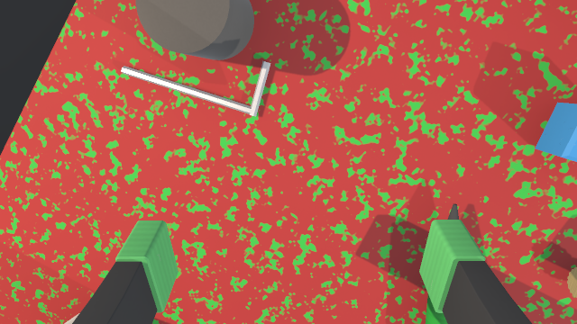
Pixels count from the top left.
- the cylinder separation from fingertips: 8.9 cm
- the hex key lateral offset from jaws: 4.5 cm to the left
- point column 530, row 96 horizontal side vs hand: right
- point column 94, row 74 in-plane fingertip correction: 10.6 cm to the left, 3.3 cm up
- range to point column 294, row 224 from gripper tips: 6.6 cm
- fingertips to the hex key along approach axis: 7.7 cm
